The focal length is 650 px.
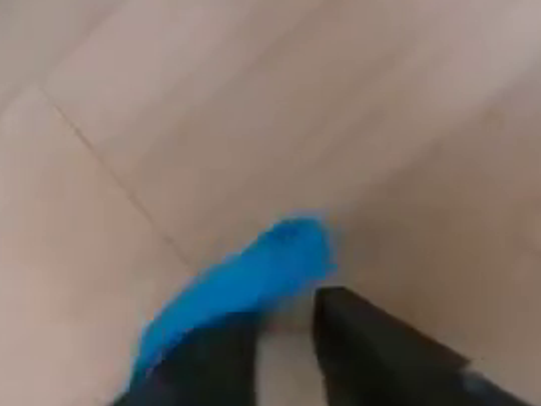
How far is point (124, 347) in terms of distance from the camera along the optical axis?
10.0cm

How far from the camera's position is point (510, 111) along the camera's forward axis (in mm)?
86

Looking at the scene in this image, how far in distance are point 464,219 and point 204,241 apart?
3.6 centimetres

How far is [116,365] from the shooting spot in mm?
101

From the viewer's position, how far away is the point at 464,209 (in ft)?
0.295

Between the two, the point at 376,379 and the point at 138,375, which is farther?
the point at 138,375

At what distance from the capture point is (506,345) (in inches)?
3.79

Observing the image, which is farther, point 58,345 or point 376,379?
point 58,345

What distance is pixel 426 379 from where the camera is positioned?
0.074 m

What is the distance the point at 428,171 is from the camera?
0.089 m

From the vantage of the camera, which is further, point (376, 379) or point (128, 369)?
point (128, 369)

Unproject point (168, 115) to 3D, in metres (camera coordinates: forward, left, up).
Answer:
(0.088, 0.014, 0.012)

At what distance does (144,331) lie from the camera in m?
0.099

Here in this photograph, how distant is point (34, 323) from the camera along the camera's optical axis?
0.326 ft

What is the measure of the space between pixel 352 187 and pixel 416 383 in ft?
0.094

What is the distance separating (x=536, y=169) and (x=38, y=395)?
0.273 ft

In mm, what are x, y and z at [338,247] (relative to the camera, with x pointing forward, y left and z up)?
(92, -9, -6)

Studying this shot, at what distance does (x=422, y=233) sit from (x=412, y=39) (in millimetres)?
26

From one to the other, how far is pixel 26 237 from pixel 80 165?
0.015m

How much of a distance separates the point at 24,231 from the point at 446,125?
0.203ft

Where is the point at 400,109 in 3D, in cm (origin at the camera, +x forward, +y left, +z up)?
(8.6, -1.7, 1.2)
